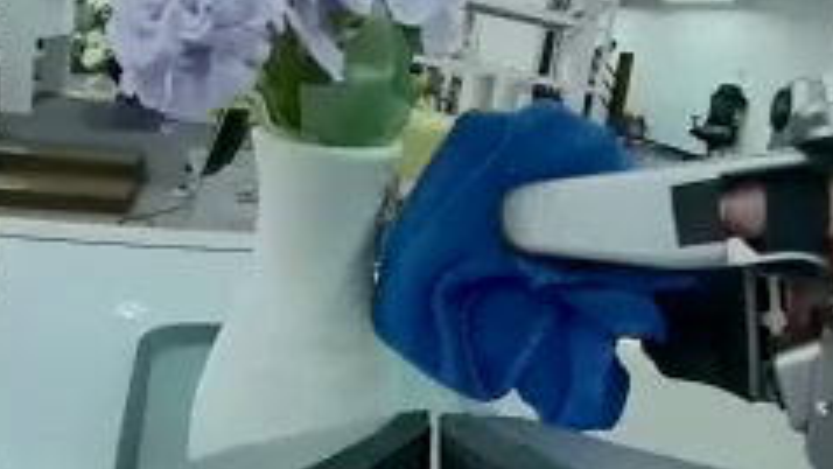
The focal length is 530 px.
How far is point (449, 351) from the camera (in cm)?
18.7
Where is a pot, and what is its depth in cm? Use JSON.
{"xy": [299, 288], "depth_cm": 20.2}
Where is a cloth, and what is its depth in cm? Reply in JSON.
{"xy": [502, 257], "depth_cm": 18.4}
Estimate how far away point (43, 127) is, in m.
2.787
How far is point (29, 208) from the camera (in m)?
2.320
